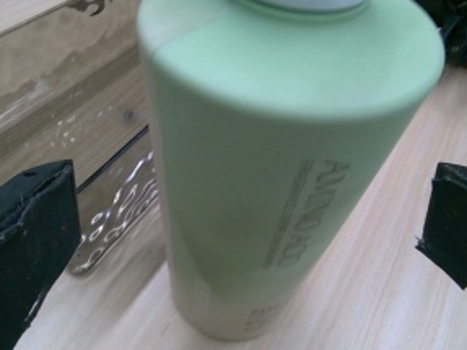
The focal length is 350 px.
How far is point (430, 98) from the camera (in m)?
0.358
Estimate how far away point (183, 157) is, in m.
0.095
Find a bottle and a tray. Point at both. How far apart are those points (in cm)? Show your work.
Bottle: at (266, 140), depth ≈ 7.7 cm
Tray: at (28, 96), depth ≈ 30.5 cm
Difference across the image ≈ 18.2 cm
Depth difference = 30.5 - 7.7 = 22.8 cm
Total distance = √(difference across the image² + depth difference²) = √(18.2² + 22.8²) = 29.2 cm
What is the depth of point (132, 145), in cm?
19.8
